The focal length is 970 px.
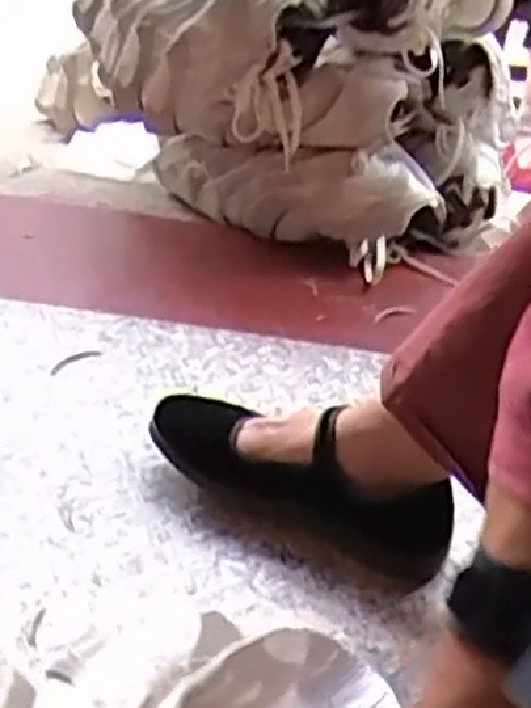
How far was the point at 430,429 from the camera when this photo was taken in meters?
0.584

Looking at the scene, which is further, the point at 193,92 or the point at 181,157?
the point at 181,157

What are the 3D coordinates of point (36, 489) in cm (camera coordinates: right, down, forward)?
(-17.5, 10.4, 75.6)

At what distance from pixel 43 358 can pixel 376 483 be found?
1.238 ft

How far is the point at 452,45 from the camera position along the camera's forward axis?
41.89 inches

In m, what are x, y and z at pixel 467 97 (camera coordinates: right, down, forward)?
(0.236, -0.299, 1.135)

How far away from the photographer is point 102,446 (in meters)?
0.787

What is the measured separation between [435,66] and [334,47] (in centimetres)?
11.4

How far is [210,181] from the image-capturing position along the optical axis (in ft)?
3.792

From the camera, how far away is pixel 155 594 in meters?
0.667

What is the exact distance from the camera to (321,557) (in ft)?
2.309

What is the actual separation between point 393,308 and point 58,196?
45.7cm

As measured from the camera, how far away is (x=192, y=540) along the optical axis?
0.711 meters

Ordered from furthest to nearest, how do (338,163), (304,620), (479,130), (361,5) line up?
1. (479,130)
2. (338,163)
3. (361,5)
4. (304,620)

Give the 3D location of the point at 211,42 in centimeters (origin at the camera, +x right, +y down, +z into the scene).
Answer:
(-5.1, -29.8, 95.2)

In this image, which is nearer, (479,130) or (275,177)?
(275,177)

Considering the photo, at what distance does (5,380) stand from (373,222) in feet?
1.426

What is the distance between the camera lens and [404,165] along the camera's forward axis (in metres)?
1.080

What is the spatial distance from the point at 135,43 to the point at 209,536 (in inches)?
20.68

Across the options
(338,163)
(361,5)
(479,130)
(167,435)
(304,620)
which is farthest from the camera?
(479,130)

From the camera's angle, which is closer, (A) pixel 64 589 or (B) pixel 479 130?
(A) pixel 64 589

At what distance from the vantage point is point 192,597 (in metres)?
0.666

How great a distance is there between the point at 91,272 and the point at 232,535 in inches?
17.73
